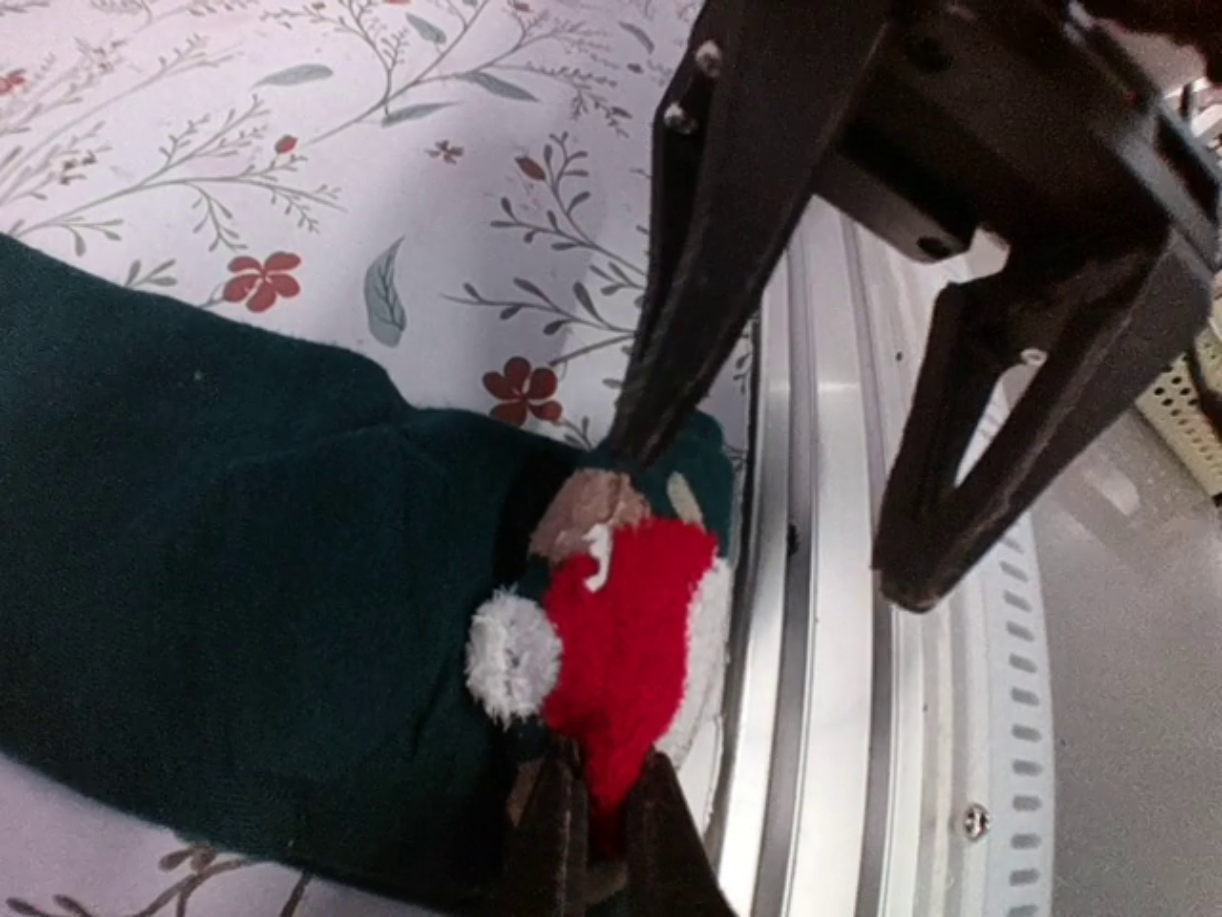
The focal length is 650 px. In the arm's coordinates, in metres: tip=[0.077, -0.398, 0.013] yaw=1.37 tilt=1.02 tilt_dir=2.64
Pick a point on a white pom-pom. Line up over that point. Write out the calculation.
White pom-pom: pixel (516, 644)
Going straight down, the gripper lands at: (607, 779)
Offset right in the picture ≈ -0.017 m
Offset up in the picture ≈ 0.019 m
Picture right, in the arm's axes = (cos(yaw), sin(yaw)) = (cos(1.37), sin(1.37)) = (0.199, 0.980)
Picture up, in the arm's axes = (-sin(yaw), cos(yaw)) = (-0.980, 0.199)
Move = offset right × picture right + offset up × picture up = -0.017 × (0.199, 0.980) + 0.019 × (-0.980, 0.199) = (-0.022, -0.013) m
Goal = tip + move = (0.077, -0.398) + (-0.022, -0.013) = (0.055, -0.411) m
Length of the move = √((-0.022)² + (-0.013)²) = 0.026 m
Lined up already (within 0.02 m)? 0.026 ≥ 0.02, so no
